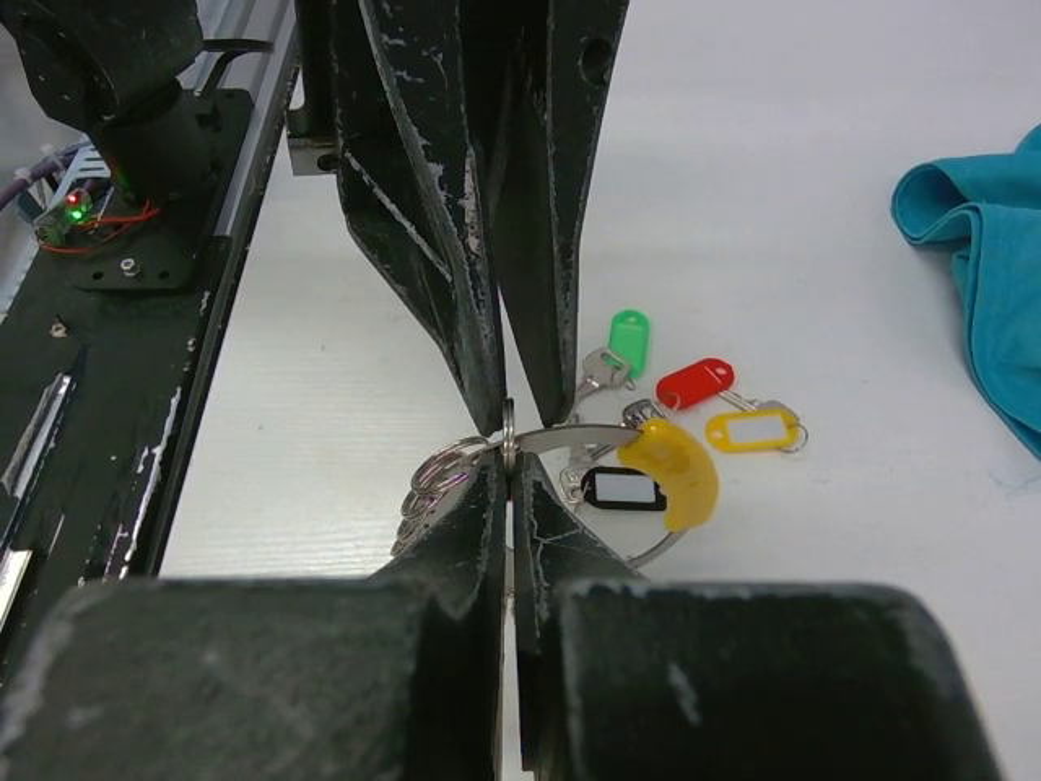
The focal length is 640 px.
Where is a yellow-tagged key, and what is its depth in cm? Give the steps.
Pixel: (765, 430)
Endpoints: (706, 436), (797, 426)
Span in the image = sqrt((797 - 706)**2 + (436 - 426)**2) = 92 px
Actual span ~ 4.8 cm
Depth = focal length * actual span / span in the image = 640 * 4.8 / 92 = 33.4 cm
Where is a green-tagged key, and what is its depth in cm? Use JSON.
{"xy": [630, 326], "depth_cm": 36.8}
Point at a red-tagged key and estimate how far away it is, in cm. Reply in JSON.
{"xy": [706, 378], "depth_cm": 34.8}
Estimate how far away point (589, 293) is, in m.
0.385
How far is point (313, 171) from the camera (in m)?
0.172
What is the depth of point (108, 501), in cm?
31.2
